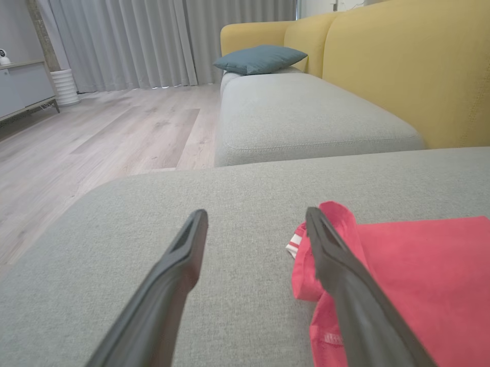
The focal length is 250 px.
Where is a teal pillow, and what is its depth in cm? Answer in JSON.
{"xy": [263, 59], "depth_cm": 154.1}
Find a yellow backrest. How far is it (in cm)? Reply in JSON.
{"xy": [465, 64], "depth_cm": 55.0}
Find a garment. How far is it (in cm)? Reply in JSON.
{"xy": [486, 307], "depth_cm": 16.5}
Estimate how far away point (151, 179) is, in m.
0.44
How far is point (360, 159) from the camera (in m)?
0.44
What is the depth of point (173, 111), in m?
2.24
